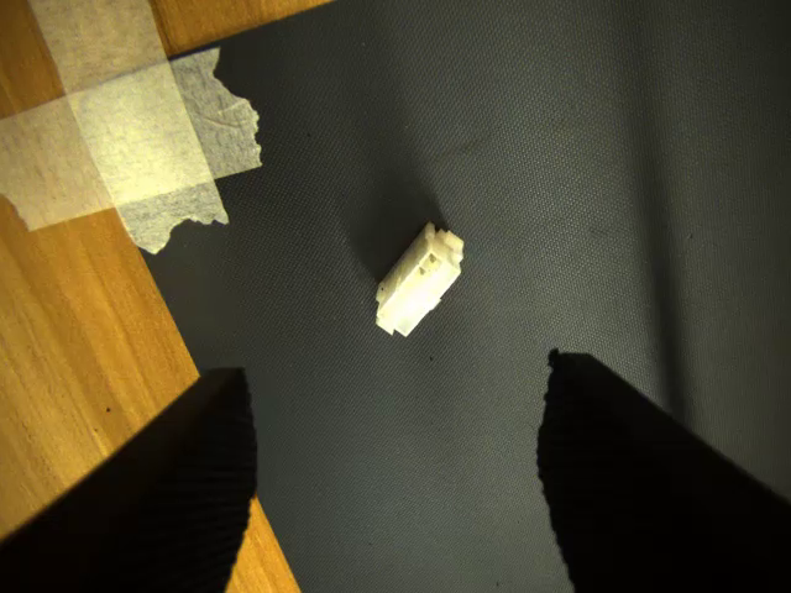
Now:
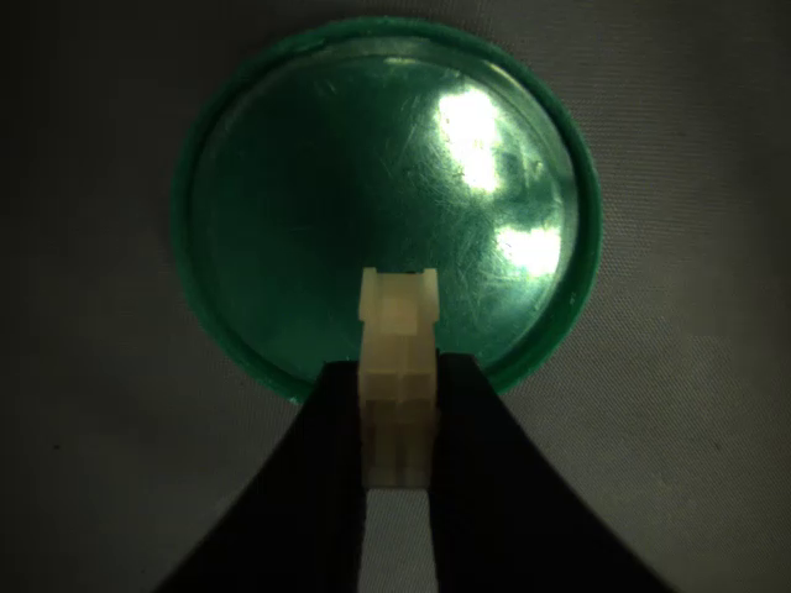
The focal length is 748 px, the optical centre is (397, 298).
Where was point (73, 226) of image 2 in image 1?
[761, 319]
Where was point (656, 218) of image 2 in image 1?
out of view
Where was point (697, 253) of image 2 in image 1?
out of view
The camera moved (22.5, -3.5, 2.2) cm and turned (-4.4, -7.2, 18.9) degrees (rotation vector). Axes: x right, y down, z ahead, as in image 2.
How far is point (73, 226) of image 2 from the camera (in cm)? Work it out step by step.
In image 1: (761, 319)
Lens distortion: small
Corrected for the turn = (761, 319) rotated by (4.4, 7.2, -18.9) degrees = (863, 117)
Parallax in x = 863 - 73 = 790 px
Pixels from centre = 863 - 397 = 466 px
Depth = (focal length × move right - pixels from centre × move ahead) / parallax = (748 × 22.5 - 466 × 2.2) / 790 = (16830 - 1025.2) / 790 = 15804.8 / 790 = 20.0 cm
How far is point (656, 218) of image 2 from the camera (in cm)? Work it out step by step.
In image 1: out of view, so can't triangulate
Estimated depth ≈ 20.6 cm
